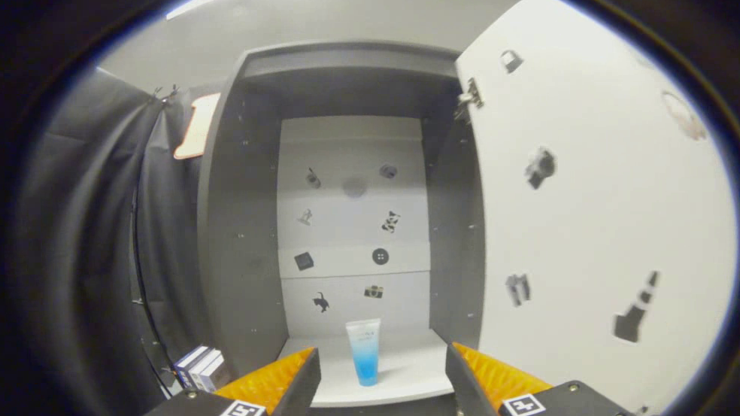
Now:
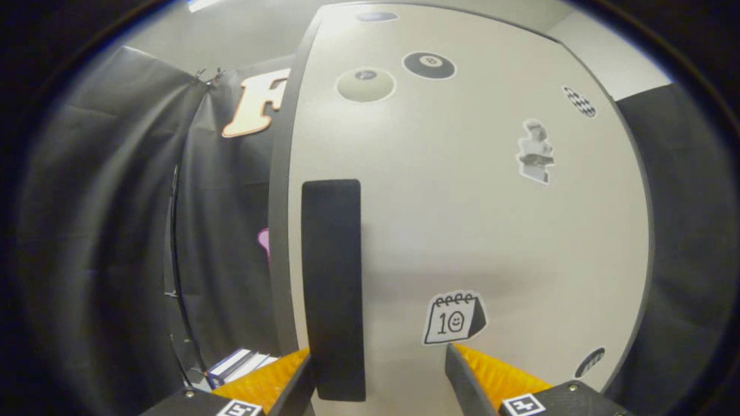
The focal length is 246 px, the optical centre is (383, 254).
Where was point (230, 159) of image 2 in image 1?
[181, 178]
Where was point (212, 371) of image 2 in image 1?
[180, 369]
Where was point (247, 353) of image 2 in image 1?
[204, 350]
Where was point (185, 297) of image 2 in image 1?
[150, 304]
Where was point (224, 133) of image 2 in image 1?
[175, 155]
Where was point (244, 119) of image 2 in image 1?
[191, 143]
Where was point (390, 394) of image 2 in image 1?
hidden
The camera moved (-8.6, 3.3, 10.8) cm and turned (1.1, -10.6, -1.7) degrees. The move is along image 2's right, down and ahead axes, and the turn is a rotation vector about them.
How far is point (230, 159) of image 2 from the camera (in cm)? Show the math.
Match in image 1: (181, 178)
Lens distortion: too large to triangulate
Depth by eye ≈ 58.3 cm
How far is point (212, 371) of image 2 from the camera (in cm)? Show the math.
Match in image 1: (180, 369)
Lens distortion: too large to triangulate
Depth by eye ≈ 36.1 cm
